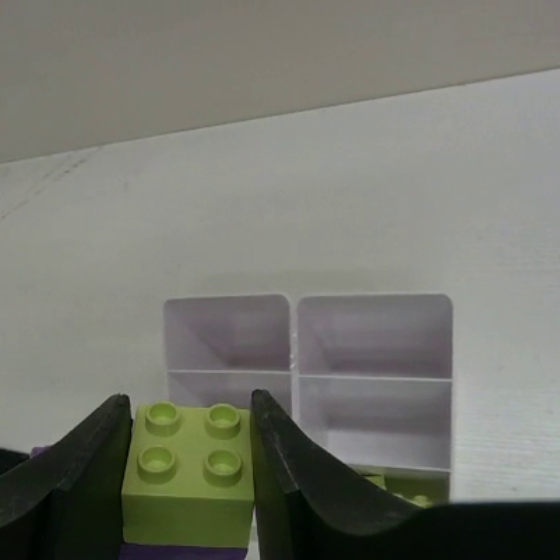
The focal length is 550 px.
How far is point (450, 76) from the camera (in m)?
0.501
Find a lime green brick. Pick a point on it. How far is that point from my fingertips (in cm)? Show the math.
Where the fingertips would meet: at (191, 405), depth ≈ 14.9 cm
Lime green brick: at (187, 490), depth ≈ 12.5 cm
Forward = object depth - fingertip depth = 12.5 - 14.9 = -2.4 cm
Right of the fingertips ≈ 0.0 cm
Down from the fingertips ≈ 1.6 cm
Straight-line distance = √(forward² + right² + down²) = √((-2.4)² + 0.0² + 1.6²) = 2.9 cm
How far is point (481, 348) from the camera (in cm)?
42.9
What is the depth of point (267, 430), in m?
0.112
